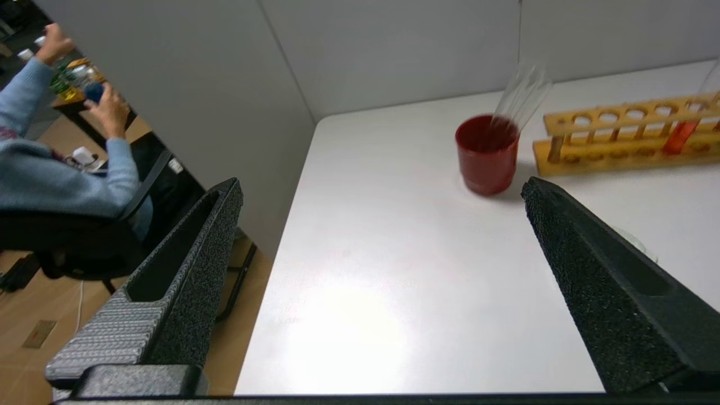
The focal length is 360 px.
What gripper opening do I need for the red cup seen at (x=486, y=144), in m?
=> approx. 0.072 m
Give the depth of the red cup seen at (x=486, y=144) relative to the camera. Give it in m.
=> approx. 0.518 m
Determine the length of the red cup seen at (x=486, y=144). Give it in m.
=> approx. 0.111 m
